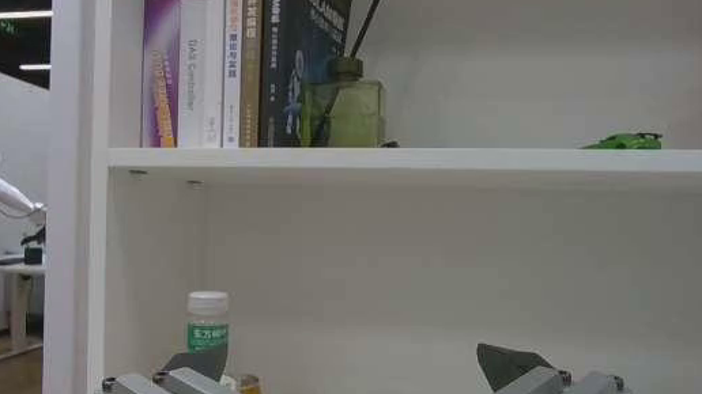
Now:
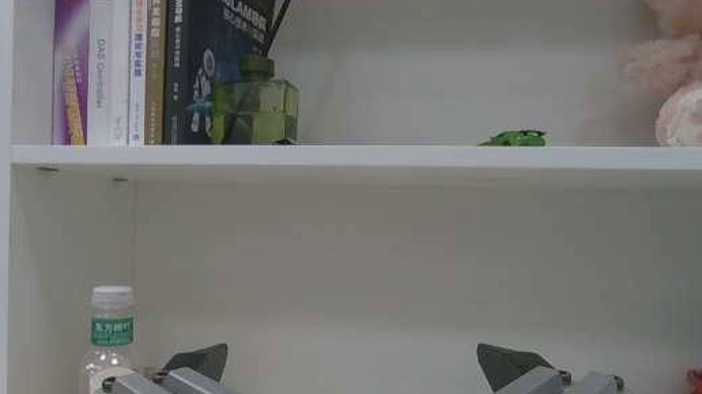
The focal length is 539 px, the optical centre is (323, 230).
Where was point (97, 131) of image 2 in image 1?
[188, 133]
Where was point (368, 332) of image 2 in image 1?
[447, 337]
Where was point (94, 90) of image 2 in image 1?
[185, 91]
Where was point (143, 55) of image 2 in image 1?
[238, 55]
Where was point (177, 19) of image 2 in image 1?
[274, 19]
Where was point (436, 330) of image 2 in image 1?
[518, 336]
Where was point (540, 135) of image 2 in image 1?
[657, 137]
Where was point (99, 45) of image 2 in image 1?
[191, 46]
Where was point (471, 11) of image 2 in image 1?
[555, 11]
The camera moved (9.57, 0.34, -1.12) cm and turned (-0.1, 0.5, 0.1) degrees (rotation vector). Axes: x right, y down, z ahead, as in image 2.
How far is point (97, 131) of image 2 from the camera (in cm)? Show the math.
Match in image 1: (188, 133)
Lens distortion: small
Without the rotation = (188, 133) rotated by (0.1, -0.5, -0.1) degrees = (183, 132)
Disparity in x = 183 - 97 = 86 px
Pixels from centre = 183 - 323 = -140 px
Depth = (focal length * move right - pixels from centre * move ahead) / disparity = (539 * 9.57 - (-140) * (-1.12)) / 86 = (5158.23 - 156.8) / 86 = 5001.43 / 86 = 58.2 cm
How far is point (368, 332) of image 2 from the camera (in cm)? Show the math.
Match in image 1: (447, 337)
Lens distortion: small
Without the rotation = (447, 337) rotated by (0.1, -0.5, -0.1) degrees = (442, 336)
Disparity in x = 442 - 368 = 74 px
Pixels from centre = 442 - 323 = 119 px
Depth = (focal length * move right - pixels from centre * move ahead) / disparity = (539 * 9.57 - 119 * (-1.12)) / 74 = (5158.23 - (-133.28)) / 74 = 5291.51 / 74 = 71.5 cm
